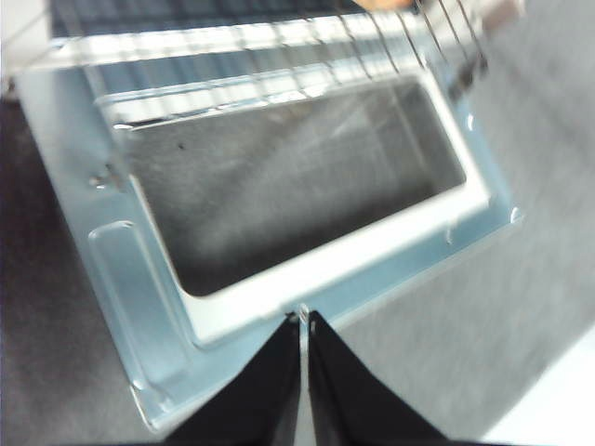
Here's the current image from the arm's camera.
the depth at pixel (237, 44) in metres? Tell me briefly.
Roughly 0.248m from the viewpoint.
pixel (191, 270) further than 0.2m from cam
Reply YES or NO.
YES
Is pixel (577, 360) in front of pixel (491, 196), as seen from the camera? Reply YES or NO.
NO
